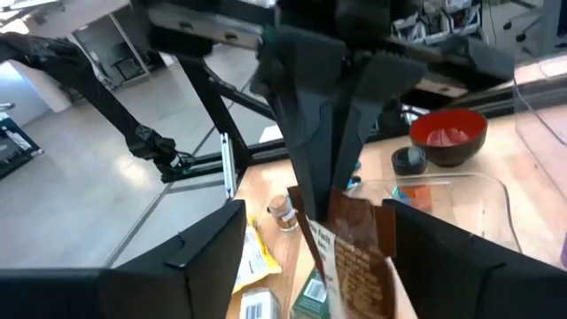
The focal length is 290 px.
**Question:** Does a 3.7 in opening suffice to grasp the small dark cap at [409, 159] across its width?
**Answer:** Yes.

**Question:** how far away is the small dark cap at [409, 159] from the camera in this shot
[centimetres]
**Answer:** Looks like 38.4 cm.

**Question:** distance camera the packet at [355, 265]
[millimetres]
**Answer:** 99 mm, roughly.

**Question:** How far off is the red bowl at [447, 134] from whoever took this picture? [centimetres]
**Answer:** The camera is 49.4 cm from the red bowl at [447, 134].

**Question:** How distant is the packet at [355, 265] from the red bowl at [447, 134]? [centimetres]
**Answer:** Around 48.0 cm.

